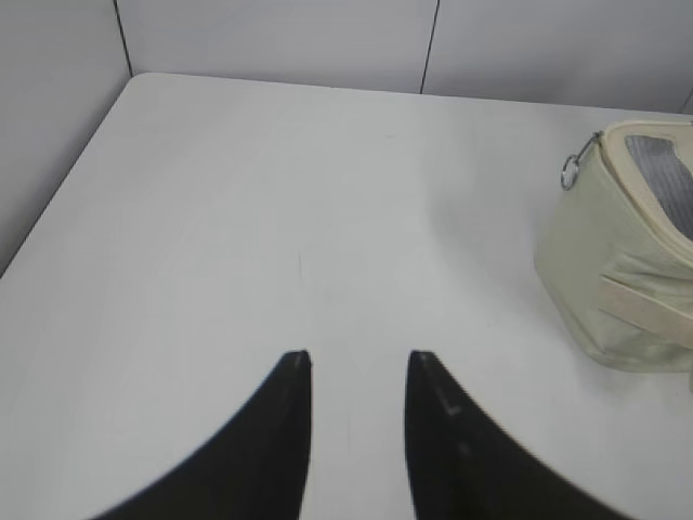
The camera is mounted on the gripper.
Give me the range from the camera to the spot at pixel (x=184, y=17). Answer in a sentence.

The camera is 576 millimeters from the spot at pixel (x=184, y=17).

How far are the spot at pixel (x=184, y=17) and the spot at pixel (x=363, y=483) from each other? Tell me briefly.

Just about 502 millimeters.

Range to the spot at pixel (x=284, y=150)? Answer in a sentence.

It's 526 millimeters away.

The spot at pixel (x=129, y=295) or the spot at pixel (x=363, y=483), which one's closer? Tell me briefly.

Going with the spot at pixel (x=363, y=483).

